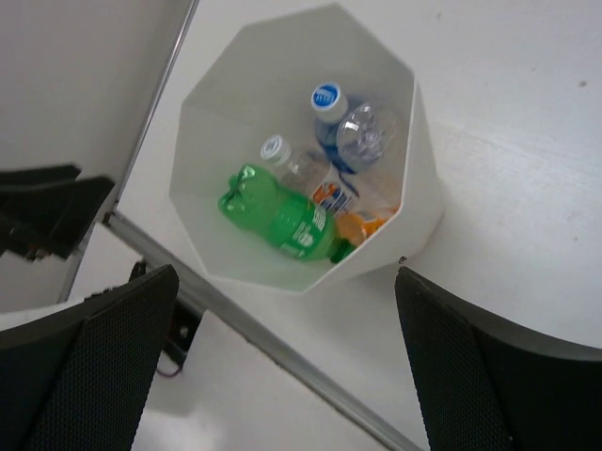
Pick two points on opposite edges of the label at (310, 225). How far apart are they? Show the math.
Actual size ≈ 5.7 cm
Opposite edges: (292, 255), (322, 207)
Size in the image = sqrt((322 - 292)^2 + (255 - 207)^2) = 57 px
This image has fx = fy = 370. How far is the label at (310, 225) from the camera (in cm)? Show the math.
Depth = focal length * actual size / size in the image = 370 * 5.7 / 57 = 37.0 cm
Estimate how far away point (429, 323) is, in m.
0.109
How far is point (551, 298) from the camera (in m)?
0.412
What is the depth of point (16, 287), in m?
0.800
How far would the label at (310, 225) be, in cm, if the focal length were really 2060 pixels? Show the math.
Depth = focal length * actual size / size in the image = 2060 * 5.7 / 57 = 206.0 cm
